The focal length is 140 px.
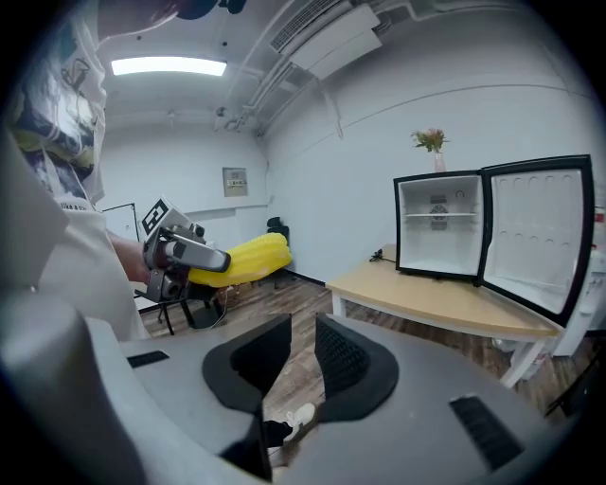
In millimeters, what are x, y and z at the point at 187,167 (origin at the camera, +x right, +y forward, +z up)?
(-1885, 1799, 1217)

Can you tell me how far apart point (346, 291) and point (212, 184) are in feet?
8.57

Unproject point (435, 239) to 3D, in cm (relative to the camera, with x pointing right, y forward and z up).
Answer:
(53.8, 46.7, 1.1)

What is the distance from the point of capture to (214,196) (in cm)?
215.7

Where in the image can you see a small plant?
(431, 140)

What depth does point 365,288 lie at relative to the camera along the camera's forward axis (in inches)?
21.41

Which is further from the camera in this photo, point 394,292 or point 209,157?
point 209,157

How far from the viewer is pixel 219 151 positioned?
208.7 centimetres

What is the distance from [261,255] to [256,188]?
2.65 m

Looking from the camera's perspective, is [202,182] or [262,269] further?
[202,182]

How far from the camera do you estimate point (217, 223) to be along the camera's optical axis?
2.24m

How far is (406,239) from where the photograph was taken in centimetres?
54.5

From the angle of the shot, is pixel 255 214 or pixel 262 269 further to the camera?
pixel 255 214

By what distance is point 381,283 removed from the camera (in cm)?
55.1

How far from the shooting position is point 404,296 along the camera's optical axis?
0.43 m

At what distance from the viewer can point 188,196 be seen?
1.88 m

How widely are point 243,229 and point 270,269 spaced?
2553mm

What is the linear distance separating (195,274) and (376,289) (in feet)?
1.91
